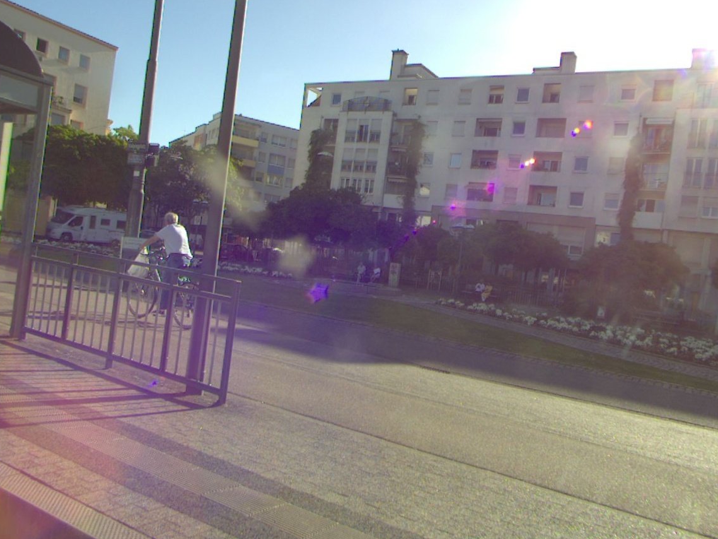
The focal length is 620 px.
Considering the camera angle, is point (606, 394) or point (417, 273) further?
point (417, 273)

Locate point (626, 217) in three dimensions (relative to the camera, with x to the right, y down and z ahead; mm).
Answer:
(20878, -3915, 48129)

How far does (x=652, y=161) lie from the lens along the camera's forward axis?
49.4 metres

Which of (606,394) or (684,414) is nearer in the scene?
(684,414)

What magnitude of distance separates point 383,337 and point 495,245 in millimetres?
27368

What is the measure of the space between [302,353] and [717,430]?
5553 mm

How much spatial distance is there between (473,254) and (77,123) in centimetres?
4146

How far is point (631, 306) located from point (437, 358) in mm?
22721

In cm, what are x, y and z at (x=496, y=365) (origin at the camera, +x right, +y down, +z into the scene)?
(238, 160, 1076)

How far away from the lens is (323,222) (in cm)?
3967

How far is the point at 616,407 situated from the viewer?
8.54m

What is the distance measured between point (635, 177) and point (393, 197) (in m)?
21.4

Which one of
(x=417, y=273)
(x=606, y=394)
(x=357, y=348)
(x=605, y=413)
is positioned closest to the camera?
(x=605, y=413)

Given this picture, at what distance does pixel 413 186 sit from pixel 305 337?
157 feet

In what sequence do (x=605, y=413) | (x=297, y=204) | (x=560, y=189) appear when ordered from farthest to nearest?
(x=560, y=189)
(x=297, y=204)
(x=605, y=413)

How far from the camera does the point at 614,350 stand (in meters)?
14.8

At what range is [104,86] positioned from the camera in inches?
2350

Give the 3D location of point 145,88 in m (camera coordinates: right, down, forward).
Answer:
(-5.09, -4.17, 14.87)

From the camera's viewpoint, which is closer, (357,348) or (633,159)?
(357,348)

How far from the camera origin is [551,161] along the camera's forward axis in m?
54.0

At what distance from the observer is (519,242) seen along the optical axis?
38.4 m

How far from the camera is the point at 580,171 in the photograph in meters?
50.8

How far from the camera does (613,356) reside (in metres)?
13.9
